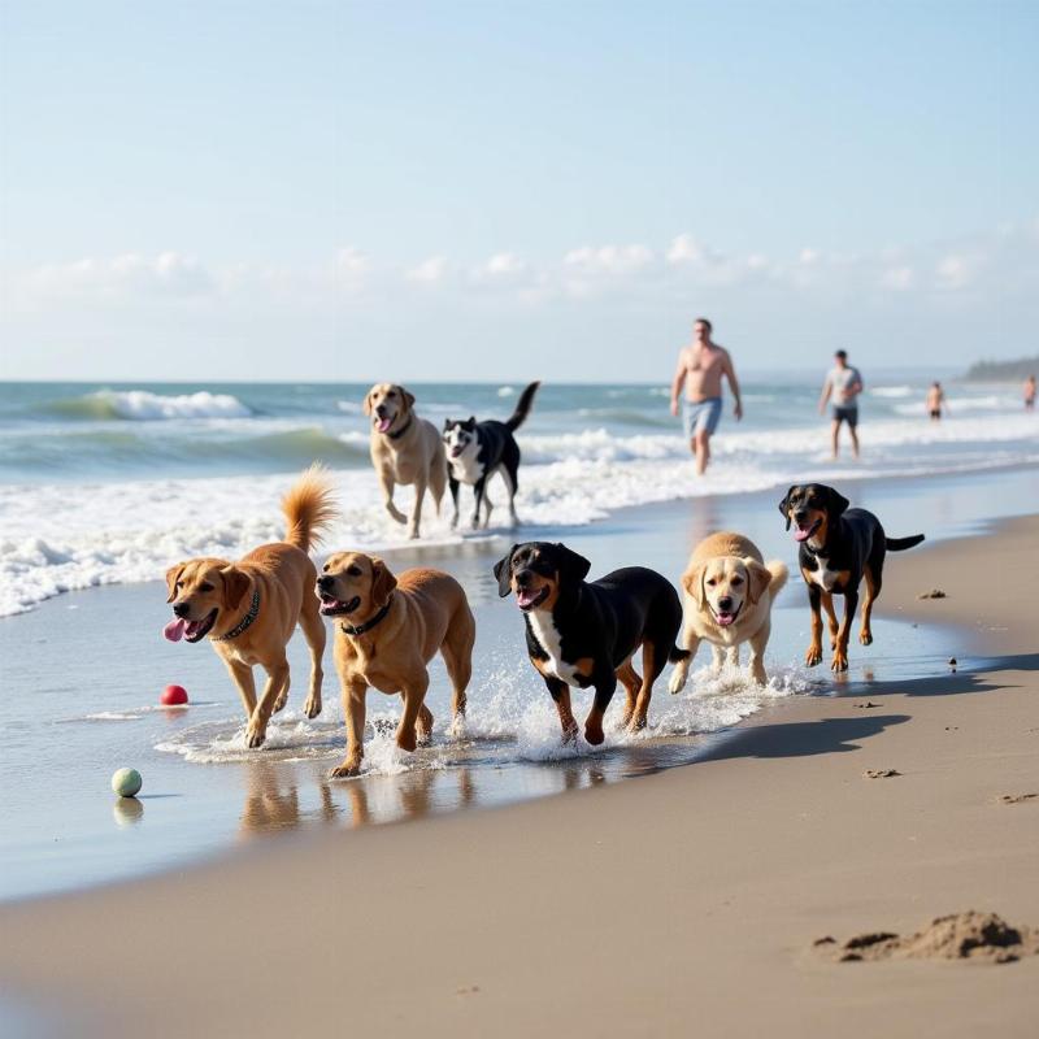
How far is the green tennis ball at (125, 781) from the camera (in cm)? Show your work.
Endpoints: (111, 783), (142, 783)
True size ≈ 11.6 cm
Size in the image = 142 − 111 = 31 px
Focal length ≈ 1510 px
Distance = focal length × true size / size in the image = 1510 × 11.6 / 31 = 565.0 cm
